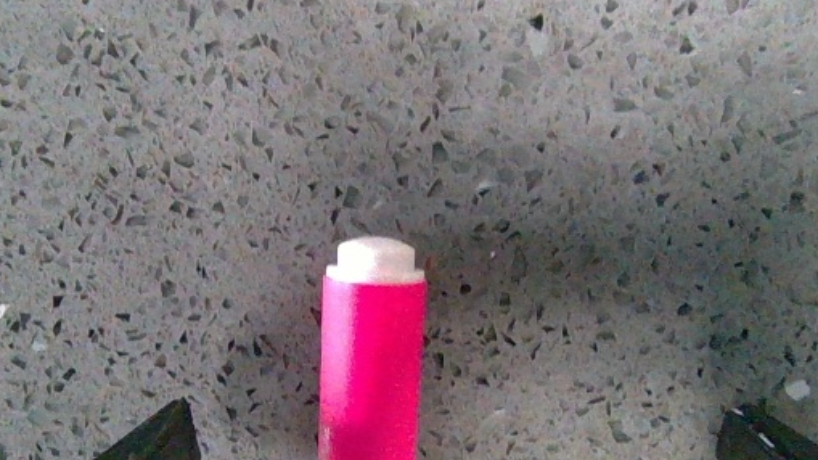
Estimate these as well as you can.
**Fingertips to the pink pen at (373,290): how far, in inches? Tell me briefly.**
Close to 1.0 in.

